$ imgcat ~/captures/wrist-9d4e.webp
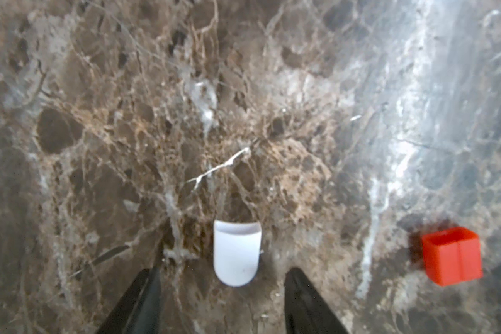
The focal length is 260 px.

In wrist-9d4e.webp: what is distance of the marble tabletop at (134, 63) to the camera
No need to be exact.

4 in.

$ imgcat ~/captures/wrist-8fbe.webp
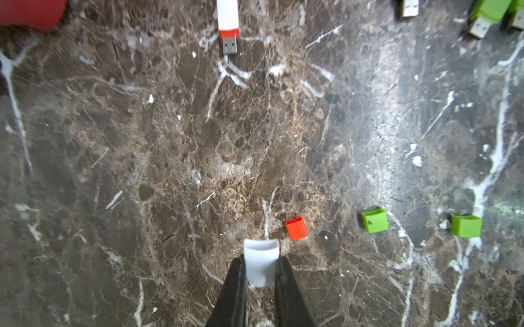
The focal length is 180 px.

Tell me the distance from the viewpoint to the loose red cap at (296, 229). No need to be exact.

7 in.

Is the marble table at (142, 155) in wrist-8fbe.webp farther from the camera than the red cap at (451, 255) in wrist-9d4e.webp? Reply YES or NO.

YES.

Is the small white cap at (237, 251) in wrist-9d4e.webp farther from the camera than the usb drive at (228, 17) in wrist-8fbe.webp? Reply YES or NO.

NO.

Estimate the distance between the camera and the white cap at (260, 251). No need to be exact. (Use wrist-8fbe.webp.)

4 in.

